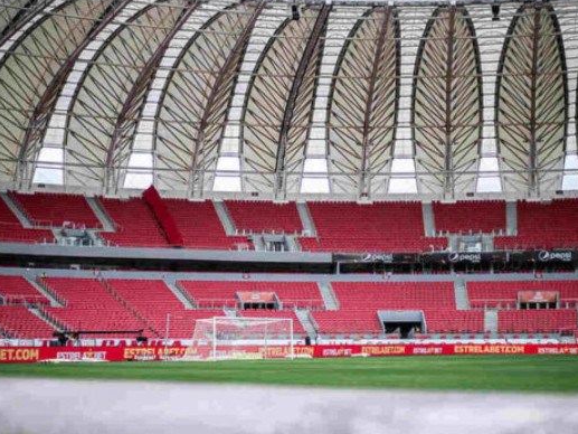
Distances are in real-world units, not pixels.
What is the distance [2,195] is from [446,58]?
36.0 meters

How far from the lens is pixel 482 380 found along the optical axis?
17.4 metres

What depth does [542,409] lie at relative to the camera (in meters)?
2.39

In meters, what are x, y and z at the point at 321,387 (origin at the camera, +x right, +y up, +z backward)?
(0.10, -0.55, -2.71)

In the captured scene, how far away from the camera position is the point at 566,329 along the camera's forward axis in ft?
203

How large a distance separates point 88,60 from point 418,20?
22.0 m

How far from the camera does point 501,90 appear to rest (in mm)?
63823

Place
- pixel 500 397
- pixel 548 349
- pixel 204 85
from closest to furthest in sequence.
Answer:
pixel 500 397
pixel 548 349
pixel 204 85

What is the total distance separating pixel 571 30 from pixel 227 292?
3181 cm

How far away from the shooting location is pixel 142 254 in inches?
2624

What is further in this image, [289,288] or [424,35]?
[289,288]

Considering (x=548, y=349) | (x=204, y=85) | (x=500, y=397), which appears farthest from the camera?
(x=204, y=85)

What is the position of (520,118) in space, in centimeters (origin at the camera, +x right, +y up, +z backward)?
(1822, 779, -6638)

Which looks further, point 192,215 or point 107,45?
point 192,215

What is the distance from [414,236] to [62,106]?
3072 centimetres

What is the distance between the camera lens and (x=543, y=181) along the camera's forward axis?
71.9 metres

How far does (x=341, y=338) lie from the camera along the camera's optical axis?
61826 millimetres

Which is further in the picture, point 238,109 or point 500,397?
point 238,109

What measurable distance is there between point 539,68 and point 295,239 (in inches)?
956

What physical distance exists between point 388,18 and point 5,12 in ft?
76.6

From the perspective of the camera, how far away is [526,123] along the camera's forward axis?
6450 centimetres

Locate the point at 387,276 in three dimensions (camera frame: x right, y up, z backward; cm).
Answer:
(825, -502, -7034)

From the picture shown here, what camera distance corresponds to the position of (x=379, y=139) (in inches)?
2739
